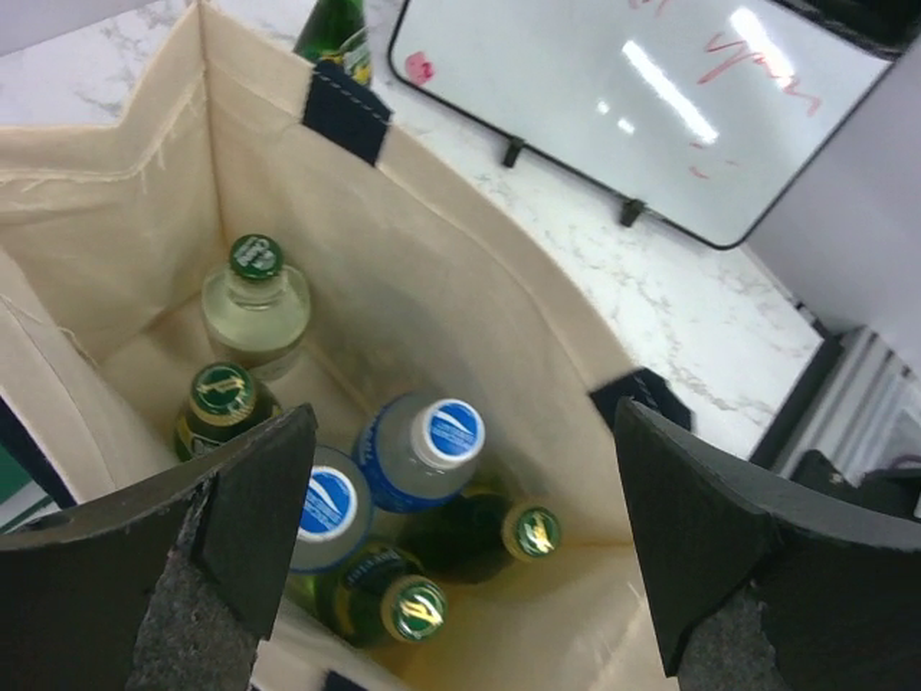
Suppose the Pocari Sweat bottle at <418, 452> is rotated so it points at the green cap at <256, 259>. Does it then point right or left in the camera's view?
Left.
Which side edge of the image is the Chang bottle at <256, 295> not close to, left or right?
Right.
Right or left: which direction should I push the green cap at <256, 259> to close its gap with the photo's centre line?
Right.
If the Pocari Sweat bottle at <418, 452> were perfectly sharp in this shot, would any blur on the green bottle at <334, 35> come from it being in front of the focus or behind the focus?
Behind the focus.
